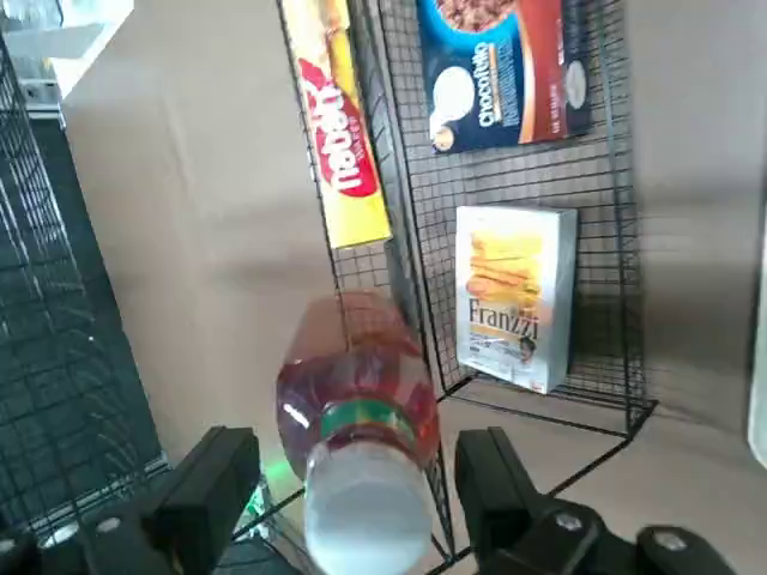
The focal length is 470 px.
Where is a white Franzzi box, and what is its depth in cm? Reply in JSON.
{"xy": [515, 294], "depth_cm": 39.3}
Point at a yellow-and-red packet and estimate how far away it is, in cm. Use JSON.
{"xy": [342, 144], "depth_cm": 25.8}
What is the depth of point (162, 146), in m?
0.934
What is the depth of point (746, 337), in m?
0.331
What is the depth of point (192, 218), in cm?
92.6
